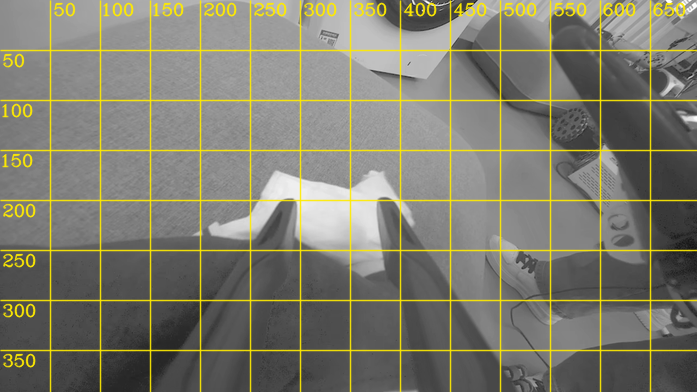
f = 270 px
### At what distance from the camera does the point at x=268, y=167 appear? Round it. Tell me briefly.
I'd say 0.23 m.

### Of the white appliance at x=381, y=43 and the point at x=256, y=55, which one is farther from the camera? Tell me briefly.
The more distant is the white appliance at x=381, y=43.

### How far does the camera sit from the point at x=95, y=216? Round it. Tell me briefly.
Approximately 0.16 m.

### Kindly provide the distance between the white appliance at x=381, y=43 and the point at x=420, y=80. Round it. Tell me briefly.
0.40 m or so.

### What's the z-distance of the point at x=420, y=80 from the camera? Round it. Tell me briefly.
Approximately 1.48 m.

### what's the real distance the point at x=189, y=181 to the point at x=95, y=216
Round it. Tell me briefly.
Just about 0.06 m.

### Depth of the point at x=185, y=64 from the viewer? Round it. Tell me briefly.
Estimated at 0.27 m.

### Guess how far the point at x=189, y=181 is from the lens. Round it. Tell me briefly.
Looks like 0.20 m.

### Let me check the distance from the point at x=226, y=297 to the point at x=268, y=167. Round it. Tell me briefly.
About 0.18 m apart.

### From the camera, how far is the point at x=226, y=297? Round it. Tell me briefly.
Around 0.07 m.

